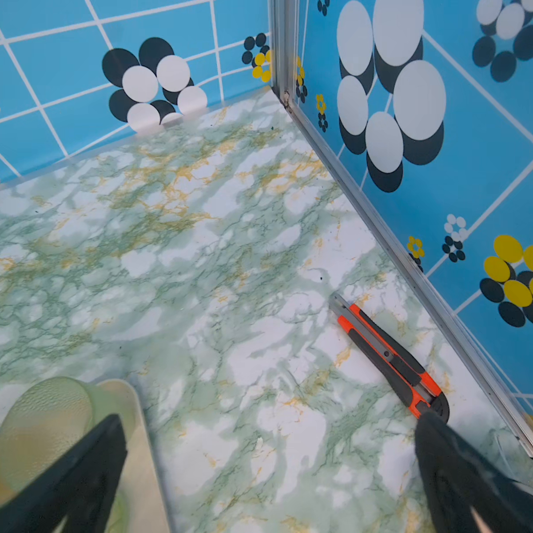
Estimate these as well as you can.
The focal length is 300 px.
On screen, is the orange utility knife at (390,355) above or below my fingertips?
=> Above.
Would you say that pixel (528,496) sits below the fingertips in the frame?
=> Yes.
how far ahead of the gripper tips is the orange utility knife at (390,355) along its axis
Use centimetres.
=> 19 cm.
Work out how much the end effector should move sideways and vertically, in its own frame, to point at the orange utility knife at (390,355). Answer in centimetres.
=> Right 14 cm and down 15 cm.
